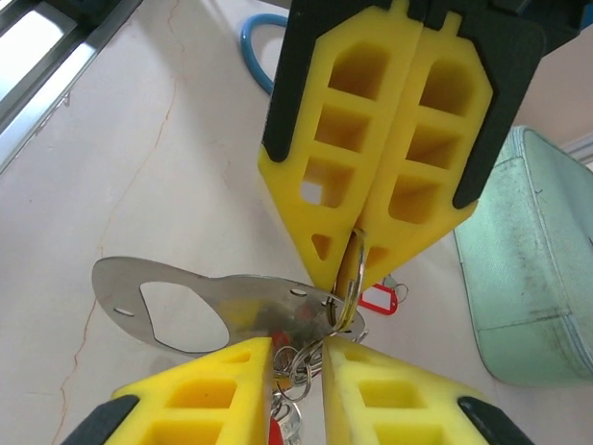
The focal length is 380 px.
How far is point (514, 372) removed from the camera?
1.124 ft

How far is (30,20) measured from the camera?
0.221m

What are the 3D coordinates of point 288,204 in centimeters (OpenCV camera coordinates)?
(-0.2, -0.4, 8.5)

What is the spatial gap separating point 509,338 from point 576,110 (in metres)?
0.543

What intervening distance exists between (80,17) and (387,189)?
0.253 metres

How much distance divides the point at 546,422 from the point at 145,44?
1.660 ft

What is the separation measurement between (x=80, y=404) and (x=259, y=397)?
14.8 centimetres

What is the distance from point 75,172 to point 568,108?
2.558 feet

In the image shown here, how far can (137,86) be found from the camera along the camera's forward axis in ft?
0.807

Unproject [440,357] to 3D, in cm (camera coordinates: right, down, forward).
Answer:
(12.5, 11.7, 32.7)

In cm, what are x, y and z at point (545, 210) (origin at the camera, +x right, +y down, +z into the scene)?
(23.4, -1.2, 35.3)

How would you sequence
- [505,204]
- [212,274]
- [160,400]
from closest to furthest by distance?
[160,400]
[212,274]
[505,204]

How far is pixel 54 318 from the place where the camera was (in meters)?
0.176

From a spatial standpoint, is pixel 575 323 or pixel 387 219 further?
pixel 575 323

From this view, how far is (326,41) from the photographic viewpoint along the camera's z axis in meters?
0.075

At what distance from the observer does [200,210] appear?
24.1cm

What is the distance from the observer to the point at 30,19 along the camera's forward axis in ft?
0.726

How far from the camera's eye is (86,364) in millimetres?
177

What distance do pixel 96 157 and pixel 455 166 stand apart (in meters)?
0.200

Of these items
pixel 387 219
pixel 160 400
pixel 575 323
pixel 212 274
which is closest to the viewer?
pixel 160 400

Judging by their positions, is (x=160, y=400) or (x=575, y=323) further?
(x=575, y=323)

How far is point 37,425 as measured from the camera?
15.9cm

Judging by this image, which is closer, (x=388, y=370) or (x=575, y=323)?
(x=388, y=370)
